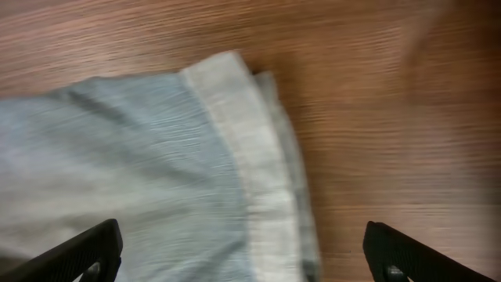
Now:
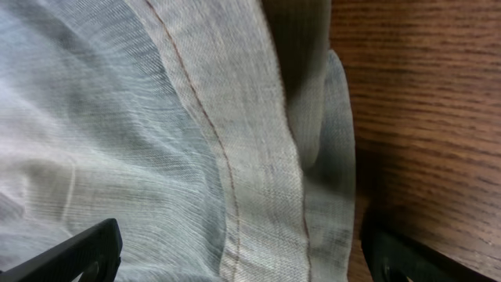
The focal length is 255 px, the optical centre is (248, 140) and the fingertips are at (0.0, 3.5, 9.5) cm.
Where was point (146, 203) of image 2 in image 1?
[172, 216]
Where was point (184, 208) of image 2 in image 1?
[208, 208]
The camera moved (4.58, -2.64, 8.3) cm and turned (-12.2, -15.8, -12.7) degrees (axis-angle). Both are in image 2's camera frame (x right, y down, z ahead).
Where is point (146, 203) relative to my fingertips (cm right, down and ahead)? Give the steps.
In image 1: (172, 216)
Lens distortion: small
With the camera's turn undone = (172, 216) rotated by (12.2, 15.8, 12.7) degrees = (238, 148)
Disparity in x = 238 - 146 = 92 px
Pixels from centre = 238 - 248 = -10 px
Depth = (focal length * move right - pixels from centre * move ahead) / disparity = (255 * 4.58 - (-10) * 8.3) / 92 = (1167.9 - (-83)) / 92 = 1250.9 / 92 = 13.6 cm
Right of the camera = (x - centre x) * depth / focal length = (146 - 248) * 13.6 / 255 = -5.4 cm
Down from the camera = (y - centre y) * depth / focal length = (203 - 140) * 13.6 / 255 = 3.4 cm
Offset = (right, down, depth) - fingertips = (-5.4, 3.4, 13.6) - (0.0, 3.5, 9.5) = (-5.4, -0.1, 4.1) cm
Would the fingertips close on that exact spot? no
